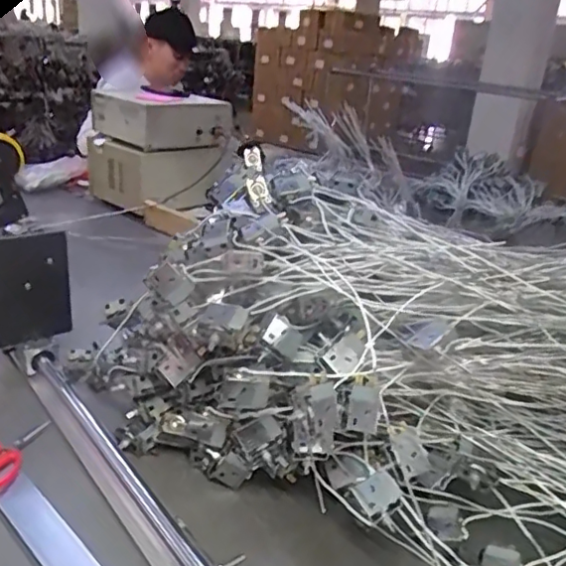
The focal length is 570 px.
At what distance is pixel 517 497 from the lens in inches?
24.31

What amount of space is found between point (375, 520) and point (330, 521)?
0.281 ft

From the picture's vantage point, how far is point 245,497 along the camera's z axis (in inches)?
24.63

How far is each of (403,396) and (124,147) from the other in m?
1.131

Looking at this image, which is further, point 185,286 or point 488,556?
point 185,286

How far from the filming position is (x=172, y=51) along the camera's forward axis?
6.907 ft

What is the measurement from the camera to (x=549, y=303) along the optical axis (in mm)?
598

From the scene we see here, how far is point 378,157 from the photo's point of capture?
69.58 inches

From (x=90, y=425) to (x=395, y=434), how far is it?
34.3 cm

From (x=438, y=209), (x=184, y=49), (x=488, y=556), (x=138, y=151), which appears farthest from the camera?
(x=184, y=49)

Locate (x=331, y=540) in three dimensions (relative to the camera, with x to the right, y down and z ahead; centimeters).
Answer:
(4.9, 26.0, 58.0)

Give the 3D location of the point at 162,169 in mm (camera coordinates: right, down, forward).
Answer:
(-302, -285, 1439)

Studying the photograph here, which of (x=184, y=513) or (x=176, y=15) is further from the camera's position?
(x=176, y=15)

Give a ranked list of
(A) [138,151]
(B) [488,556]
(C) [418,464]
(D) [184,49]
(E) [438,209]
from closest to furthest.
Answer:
(B) [488,556] → (C) [418,464] → (A) [138,151] → (E) [438,209] → (D) [184,49]

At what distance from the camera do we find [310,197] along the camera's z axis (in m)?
0.716

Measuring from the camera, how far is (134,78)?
7.209 ft

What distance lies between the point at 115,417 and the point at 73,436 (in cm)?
5.4

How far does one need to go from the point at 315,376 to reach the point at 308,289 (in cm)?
9.8

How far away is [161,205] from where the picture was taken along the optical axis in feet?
4.617

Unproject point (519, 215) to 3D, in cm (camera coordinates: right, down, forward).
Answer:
(74.4, -21.1, 180.7)

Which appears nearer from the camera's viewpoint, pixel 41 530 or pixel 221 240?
pixel 41 530

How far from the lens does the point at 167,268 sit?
616 millimetres

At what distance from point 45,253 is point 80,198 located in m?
0.953
